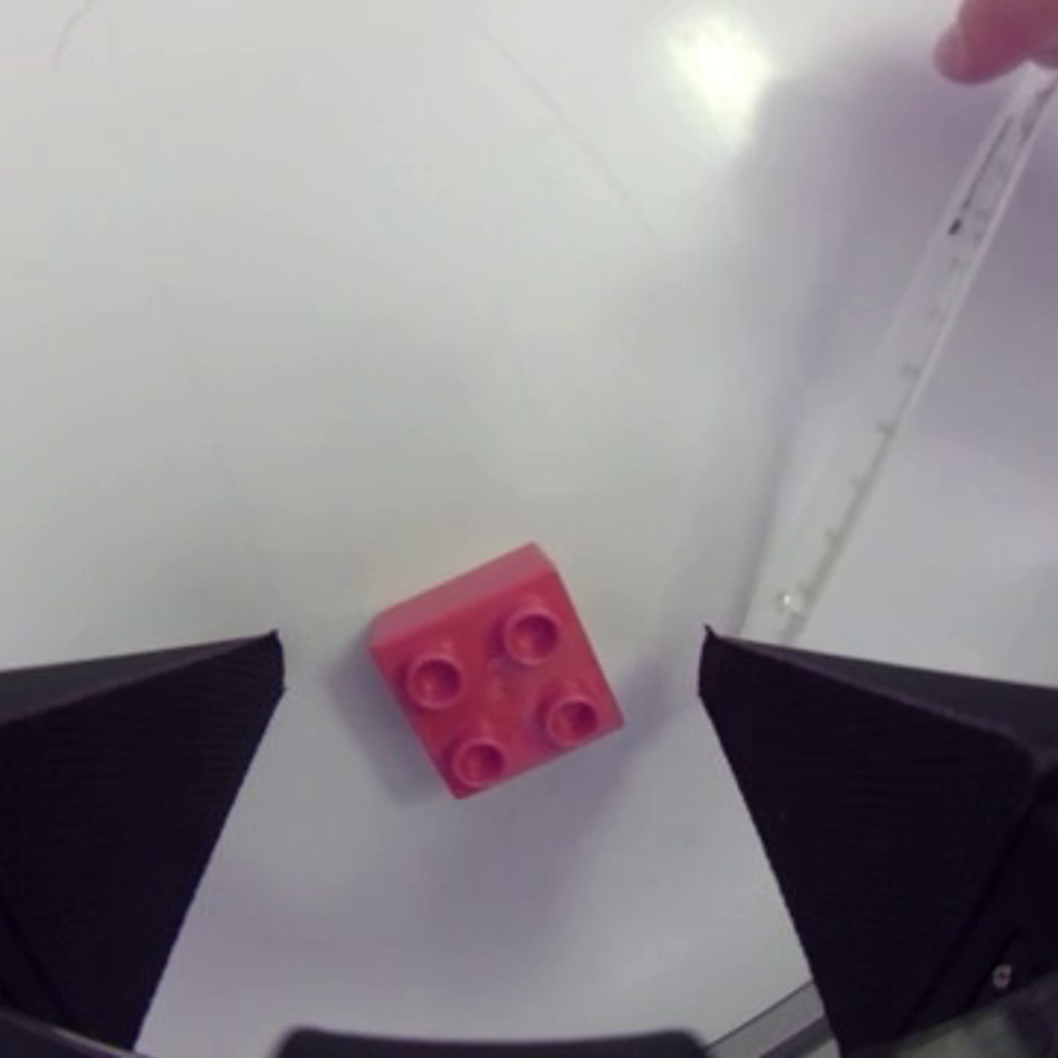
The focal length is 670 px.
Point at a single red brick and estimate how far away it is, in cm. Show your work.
Pixel: (495, 674)
Endpoints: (404, 715), (582, 631)
Apparent size = sqrt((582 - 404)^2 + (715 - 631)^2) = 197 px
Real size ≈ 3.1 cm
Distance from the camera = focal length * real size / apparent size = 670 * 3.1 / 197 = 10.5 cm
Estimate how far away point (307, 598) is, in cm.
11.6
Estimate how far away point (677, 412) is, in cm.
11.9
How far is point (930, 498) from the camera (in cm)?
12.8
